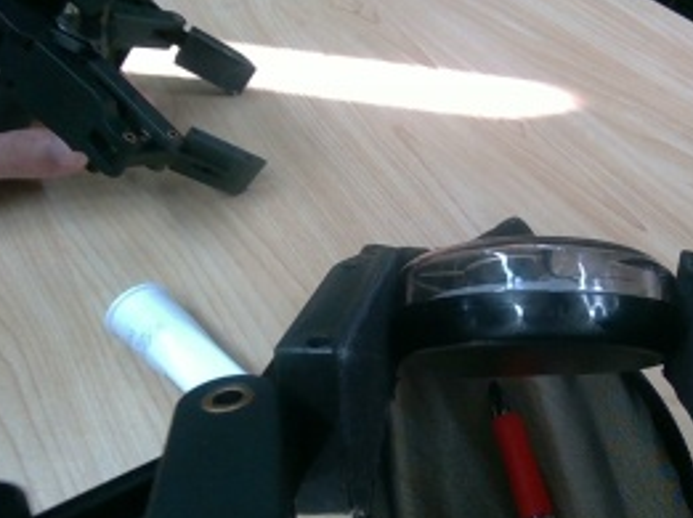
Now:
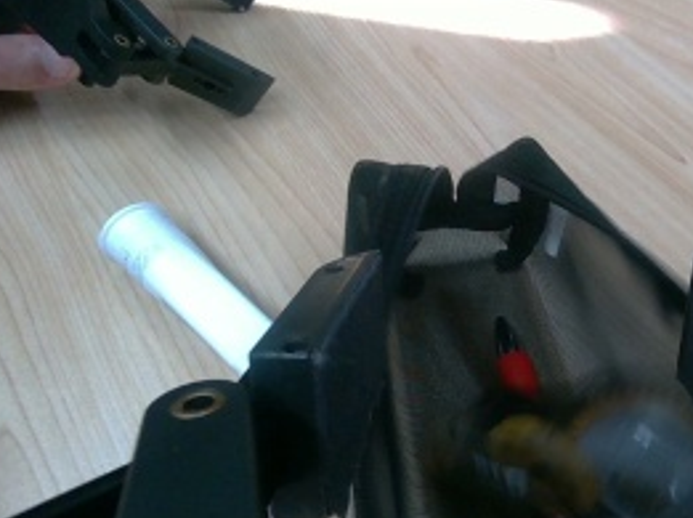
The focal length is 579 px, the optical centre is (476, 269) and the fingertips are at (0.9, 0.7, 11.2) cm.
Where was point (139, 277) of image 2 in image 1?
[142, 353]
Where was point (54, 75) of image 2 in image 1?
[63, 164]
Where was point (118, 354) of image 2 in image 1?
[120, 426]
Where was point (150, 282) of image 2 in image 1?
[152, 357]
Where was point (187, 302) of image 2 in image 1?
[186, 374]
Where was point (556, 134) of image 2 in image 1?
[527, 206]
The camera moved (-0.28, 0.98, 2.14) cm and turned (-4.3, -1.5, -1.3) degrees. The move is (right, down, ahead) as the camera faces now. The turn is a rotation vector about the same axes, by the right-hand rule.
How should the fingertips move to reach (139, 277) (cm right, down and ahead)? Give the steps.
Same point in image 1: (142, 353)
Lens distortion: small
Without the rotation = (142, 353) rotated by (4.3, 1.5, 1.3) degrees = (163, 301)
Parallax in x = 163 − 139 = 24 px
Pixels from centre = 163 − 476 = -313 px
Depth = (focal length × move right − pixels from centre × move ahead) / parallax = (579 × (-0.28) − (-313) × 2.14) / 24 = (-162.12 − (-669.82)) / 24 = 507.7 / 24 = 21.2 cm
Right of the camera ≈ -12.5 cm
Down from the camera ≈ 0.3 cm
From the fingertips = (right, down, depth) − fingertips = (-12.5, 0.3, 21.2) − (0.9, 0.7, 11.2) = (-13.4, -0.4, 10.0) cm
Between the fingers? no
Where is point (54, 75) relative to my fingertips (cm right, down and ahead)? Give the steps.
Same point in image 1: (63, 164)
Lens distortion: small
Without the rotation = (63, 164) rotated by (4.3, 1.5, 1.3) degrees = (82, 112)
Parallax in y = 112 − 75 = 37 px
Pixels from centre = 112 − 269 = -157 px
Depth = (focal length × move down − pixels from centre × move ahead) / parallax = (579 × 0.98 − (-157) × 2.14) / 37 = (567.42 − (-335.98)) / 37 = 903.4 / 37 = 24.4 cm
Right of the camera ≈ -18.0 cm
Down from the camera ≈ -8.3 cm
From the fingertips = (right, down, depth) − fingertips = (-18.0, -8.3, 24.4) − (0.9, 0.7, 11.2) = (-18.9, -9.0, 13.2) cm
Between the fingers? no
